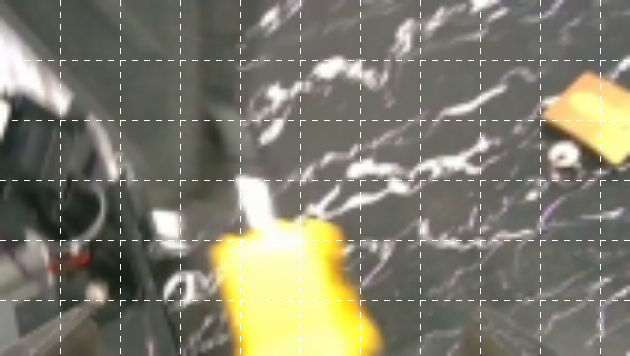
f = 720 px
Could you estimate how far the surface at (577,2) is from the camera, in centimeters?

59.4

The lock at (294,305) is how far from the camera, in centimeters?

15.7

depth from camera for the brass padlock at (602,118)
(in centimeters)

52.0

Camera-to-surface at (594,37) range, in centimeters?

57.4

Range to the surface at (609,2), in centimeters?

58.5

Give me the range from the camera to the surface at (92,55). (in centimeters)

17.4

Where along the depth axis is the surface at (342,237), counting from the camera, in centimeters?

54.6

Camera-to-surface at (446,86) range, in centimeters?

58.8

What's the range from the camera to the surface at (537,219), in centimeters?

51.3

